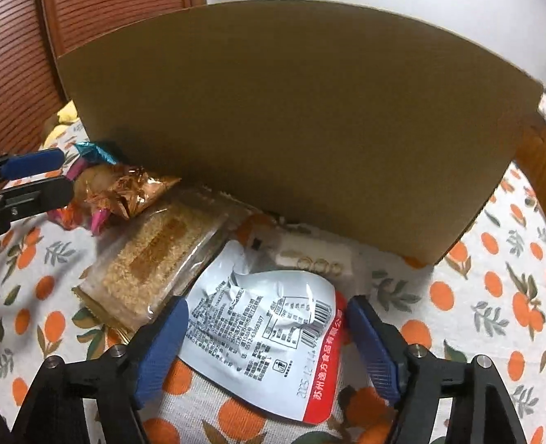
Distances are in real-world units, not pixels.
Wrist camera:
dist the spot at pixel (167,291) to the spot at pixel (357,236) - 10.9 centimeters
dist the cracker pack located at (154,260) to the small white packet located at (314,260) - 8.1 centimeters
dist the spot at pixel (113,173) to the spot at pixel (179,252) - 8.2 centimeters
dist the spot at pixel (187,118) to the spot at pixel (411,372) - 15.2 centimeters
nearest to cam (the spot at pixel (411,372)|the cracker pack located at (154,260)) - The spot at pixel (411,372)
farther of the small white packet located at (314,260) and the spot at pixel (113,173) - The spot at pixel (113,173)
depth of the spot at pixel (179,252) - 12.2 centimeters
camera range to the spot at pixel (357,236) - 14.5 centimeters
